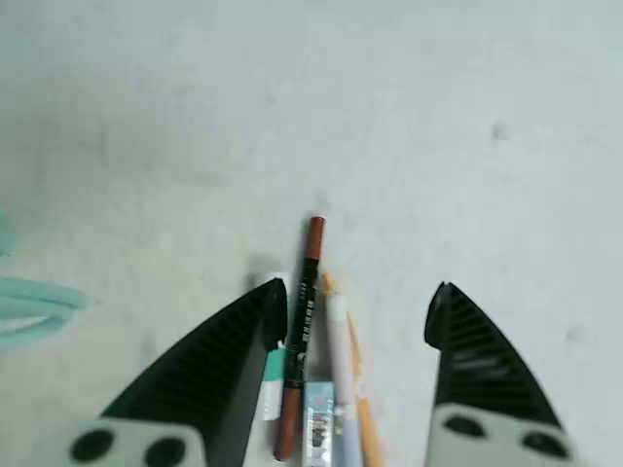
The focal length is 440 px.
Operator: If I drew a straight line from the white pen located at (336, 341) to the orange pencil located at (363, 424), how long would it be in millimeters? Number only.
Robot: 51
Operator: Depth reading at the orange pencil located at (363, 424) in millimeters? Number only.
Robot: 258
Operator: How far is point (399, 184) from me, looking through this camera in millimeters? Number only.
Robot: 276
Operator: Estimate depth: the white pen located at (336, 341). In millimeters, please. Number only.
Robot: 257
